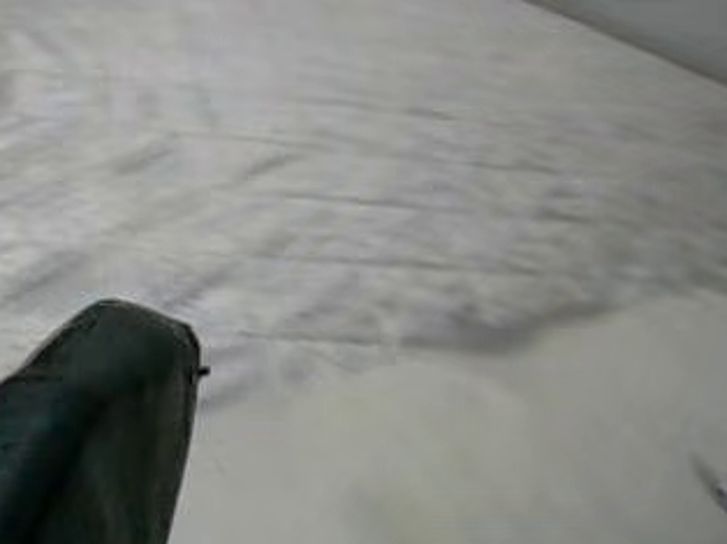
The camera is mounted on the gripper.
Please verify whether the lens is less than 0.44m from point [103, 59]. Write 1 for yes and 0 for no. 0
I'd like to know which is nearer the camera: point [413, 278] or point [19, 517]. Looking at point [413, 278] and point [19, 517], the camera sits closer to point [19, 517].
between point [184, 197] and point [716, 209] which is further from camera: For point [184, 197] versus point [716, 209], the deeper object is point [716, 209].
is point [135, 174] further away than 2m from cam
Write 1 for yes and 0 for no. 0
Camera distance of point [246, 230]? From the lens, point [246, 230] is about 0.773m away.
